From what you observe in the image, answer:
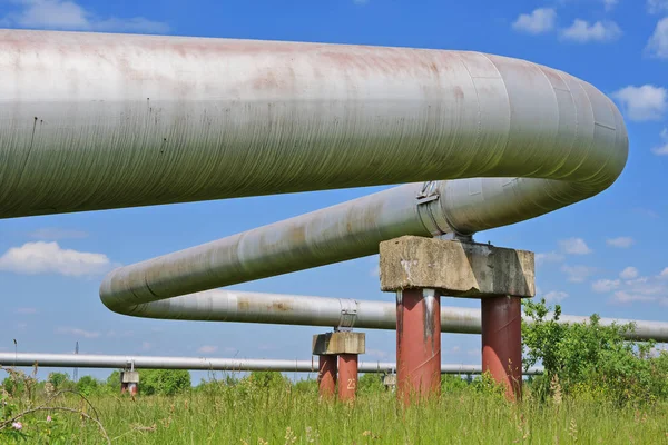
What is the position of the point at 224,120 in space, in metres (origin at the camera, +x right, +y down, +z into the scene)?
(-0.66, -0.61, 4.64)

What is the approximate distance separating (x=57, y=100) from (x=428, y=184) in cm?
665

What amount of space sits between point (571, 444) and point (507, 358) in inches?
147

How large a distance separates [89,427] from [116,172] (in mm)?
3898

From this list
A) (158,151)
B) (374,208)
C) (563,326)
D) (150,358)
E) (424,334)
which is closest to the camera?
(158,151)

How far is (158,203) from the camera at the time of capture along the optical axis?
4.95 metres

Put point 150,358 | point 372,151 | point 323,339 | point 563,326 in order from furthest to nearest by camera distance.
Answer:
1. point 150,358
2. point 323,339
3. point 563,326
4. point 372,151

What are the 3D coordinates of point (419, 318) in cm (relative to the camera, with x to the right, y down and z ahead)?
(101, 114, 912)

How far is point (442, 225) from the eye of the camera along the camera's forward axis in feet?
32.6

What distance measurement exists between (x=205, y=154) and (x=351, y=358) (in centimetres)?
1341

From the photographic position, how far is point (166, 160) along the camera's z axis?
453 cm

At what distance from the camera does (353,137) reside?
5289 millimetres

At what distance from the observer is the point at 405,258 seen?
9148 mm

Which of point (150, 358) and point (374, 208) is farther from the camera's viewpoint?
point (150, 358)

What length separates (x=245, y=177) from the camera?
4984 millimetres

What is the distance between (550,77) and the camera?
744 centimetres

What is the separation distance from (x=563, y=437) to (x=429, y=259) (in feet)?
10.4

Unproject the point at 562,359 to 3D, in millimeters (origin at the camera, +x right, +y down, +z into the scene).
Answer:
(3938, 2367, 13297)

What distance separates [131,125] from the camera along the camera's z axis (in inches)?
170

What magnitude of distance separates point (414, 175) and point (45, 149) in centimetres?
298

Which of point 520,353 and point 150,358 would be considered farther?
point 150,358

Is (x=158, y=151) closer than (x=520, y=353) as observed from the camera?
Yes

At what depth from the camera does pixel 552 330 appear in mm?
13258
